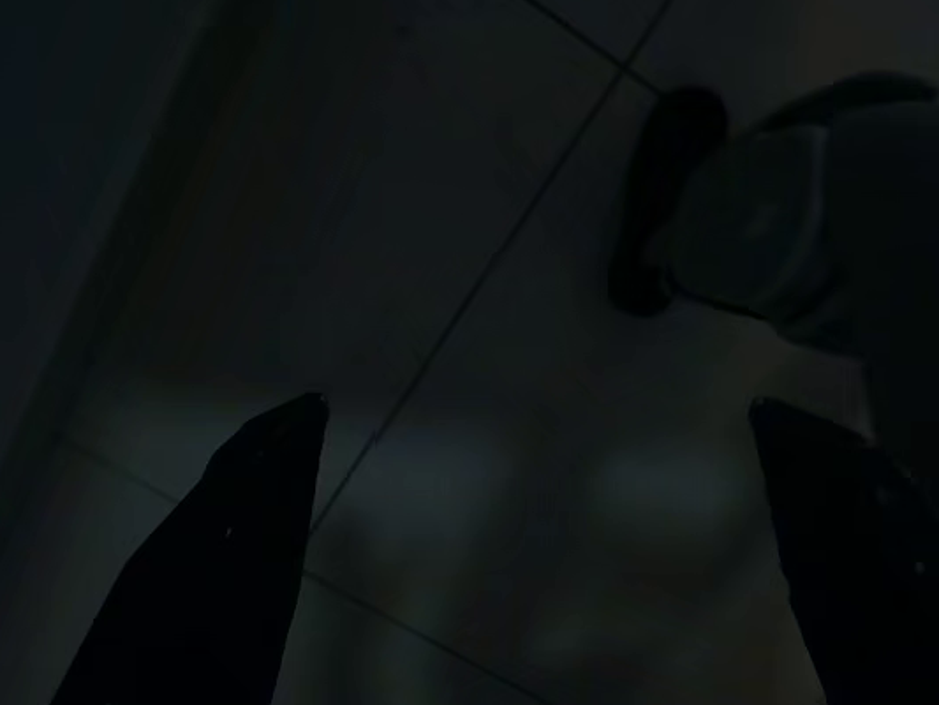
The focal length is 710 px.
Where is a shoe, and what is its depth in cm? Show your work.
Location: (686, 129)
Opposite edges: (626, 312), (699, 88)
Size in pixels = √((699 − 626)² + (312 − 88)²) = 236 px
Physical size ≈ 18.8 cm
Depth = focal length × physical size / size in pixels = 710 × 18.8 / 236 = 56.6 cm
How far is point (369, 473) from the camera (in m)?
0.623
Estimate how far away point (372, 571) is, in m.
0.650
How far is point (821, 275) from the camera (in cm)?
24.4
